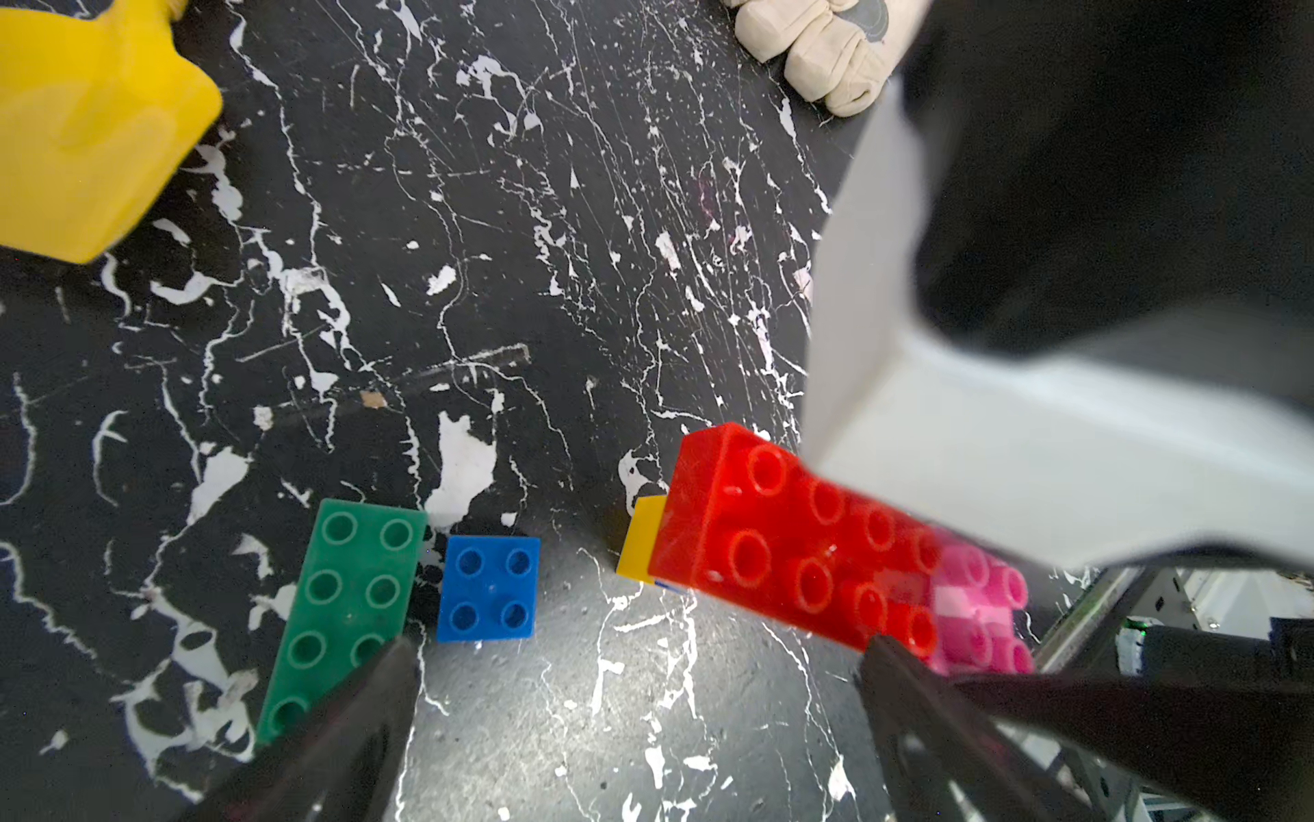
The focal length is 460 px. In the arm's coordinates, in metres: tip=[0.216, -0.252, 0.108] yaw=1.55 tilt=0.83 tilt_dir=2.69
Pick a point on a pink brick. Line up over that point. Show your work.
Pink brick: pixel (983, 611)
Where the gripper would land: (539, 603)
Offset right in the image ≈ 0.076 m
Offset up in the image ≈ 0.008 m
Image right, in the arm's axes = (cos(yaw), sin(yaw)) = (cos(1.55), sin(1.55)) = (0.021, 1.000)
Image up, in the arm's axes = (-sin(yaw), cos(yaw)) = (-1.000, 0.021)
Move = offset right × image right + offset up × image up = 0.076 × (0.021, 1.000) + 0.008 × (-1.000, 0.021) = (-0.006, 0.076) m
New position = tip + move = (0.216, -0.252) + (-0.006, 0.076) = (0.210, -0.176) m
Length of the move = √((-0.006)² + 0.076²) = 0.076 m
Lined up already (within 0.02 m)? 0.076 ≥ 0.02, so no
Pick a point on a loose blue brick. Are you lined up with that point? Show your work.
Loose blue brick: pixel (491, 590)
Where the gripper would land: (539, 603)
Offset right in the image ≈ -0.021 m
Offset up in the image ≈ 0.008 m
Image right, in the arm's axes = (cos(yaw), sin(yaw)) = (cos(1.55), sin(1.55)) = (0.021, 1.000)
Image up, in the arm's axes = (-sin(yaw), cos(yaw)) = (-1.000, 0.021)
Move = offset right × image right + offset up × image up = -0.021 × (0.021, 1.000) + 0.008 × (-1.000, 0.021) = (-0.008, -0.021) m
New position = tip + move = (0.216, -0.252) + (-0.008, -0.021) = (0.208, -0.273) m
Length of the move = √((-0.008)² + (-0.021)²) = 0.022 m
Lined up (within 0.02 m)? 0.022 ≥ 0.02, so no
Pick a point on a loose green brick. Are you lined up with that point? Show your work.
Loose green brick: pixel (340, 597)
Where the gripper would land: (539, 603)
Offset right in the image ≈ -0.065 m
Offset up in the image ≈ 0.007 m
Image right, in the arm's axes = (cos(yaw), sin(yaw)) = (cos(1.55), sin(1.55)) = (0.021, 1.000)
Image up, in the arm's axes = (-sin(yaw), cos(yaw)) = (-1.000, 0.021)
Move = offset right × image right + offset up × image up = -0.065 × (0.021, 1.000) + 0.007 × (-1.000, 0.021) = (-0.008, -0.065) m
New position = tip + move = (0.216, -0.252) + (-0.008, -0.065) = (0.208, -0.317) m
Length of the move = √((-0.008)² + (-0.065)²) = 0.065 m
Lined up (within 0.02 m)? 0.065 ≥ 0.02, so no
